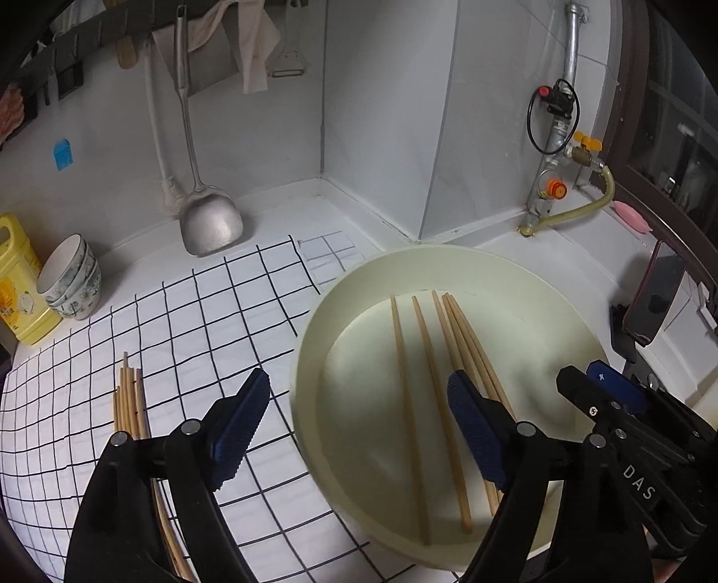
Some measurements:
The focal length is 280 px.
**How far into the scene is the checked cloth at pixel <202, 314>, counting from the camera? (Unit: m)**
0.29 meters

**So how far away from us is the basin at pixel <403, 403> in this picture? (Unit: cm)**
22 centimeters

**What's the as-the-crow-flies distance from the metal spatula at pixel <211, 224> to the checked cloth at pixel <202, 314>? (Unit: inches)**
5 inches

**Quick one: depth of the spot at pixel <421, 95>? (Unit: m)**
0.23 meters

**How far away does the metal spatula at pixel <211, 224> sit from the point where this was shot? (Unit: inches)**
13 inches

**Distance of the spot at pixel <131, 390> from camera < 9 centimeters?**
No

